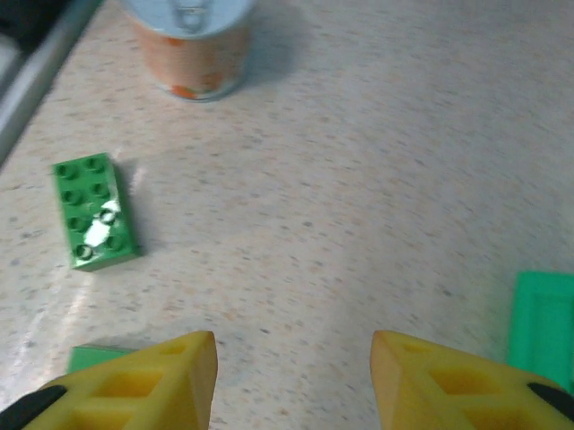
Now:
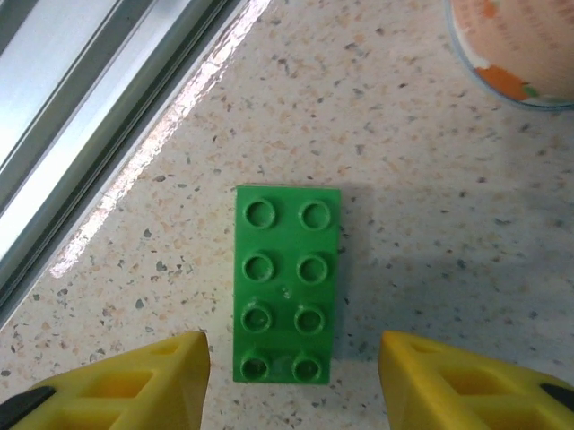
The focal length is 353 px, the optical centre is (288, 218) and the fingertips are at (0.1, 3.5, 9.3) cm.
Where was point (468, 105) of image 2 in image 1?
[174, 108]
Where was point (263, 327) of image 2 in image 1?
[79, 225]
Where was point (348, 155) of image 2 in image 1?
[120, 147]
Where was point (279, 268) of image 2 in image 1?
[83, 197]
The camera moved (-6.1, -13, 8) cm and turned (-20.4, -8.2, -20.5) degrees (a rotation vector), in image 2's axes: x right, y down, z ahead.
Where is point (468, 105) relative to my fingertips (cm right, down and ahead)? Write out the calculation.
In image 1: (174, 108)
Lens distortion: small
Without the rotation = (174, 108) rotated by (20.4, 8.2, 20.5) degrees = (287, -79)
Disparity in y = -79 − 105 = -184 px
Pixels from centre = -79 − 218 = -297 px
Depth = (focal length × move down − pixels from centre × move ahead) / disparity = (353 × (-13) − (-297) × 8) / (-184) = (-4589 − (-2376)) / (-184) = -2213 / (-184) = 12.0 cm
Right of the camera = (x − centre x) × depth / focal length = (468 − 288) × 12.0 / 353 = 6.1 cm
Down from the camera = (y − centre y) × depth / focal length = (105 − 218) × 12.0 / 353 = -3.8 cm
From the fingertips = (right, down, depth) − fingertips = (6.1, -3.8, 12.0) − (0.1, 3.5, 9.3) = (6.0, -7.3, 2.7) cm
If I closed now, would that point be between the fingertips? no
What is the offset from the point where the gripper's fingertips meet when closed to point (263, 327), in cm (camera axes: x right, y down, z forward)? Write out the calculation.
In image 1: (79, 225)
Lens distortion: small
Without the rotation = (79, 225) rotated by (20.4, 8.2, 20.5) degrees = (160, 33)
Disparity in y = 33 − 327 = -294 px
Pixels from centre = 33 − 218 = -185 px
Depth = (focal length × move down − pixels from centre × move ahead) / disparity = (353 × (-13) − (-185) × 8) / (-294) = (-4589 − (-1480)) / (-294) = -3109 / (-294) = 10.6 cm
Right of the camera = (x − centre x) × depth / focal length = (263 − 288) × 10.6 / 353 = -0.8 cm
Down from the camera = (y − centre y) × depth / focal length = (327 − 218) × 10.6 / 353 = 3.3 cm
From the fingertips = (right, down, depth) − fingertips = (-0.8, 3.3, 10.6) − (0.1, 3.5, 9.3) = (-0.9, -0.2, 1.3) cm
If I closed now, would that point be between the fingertips? maybe
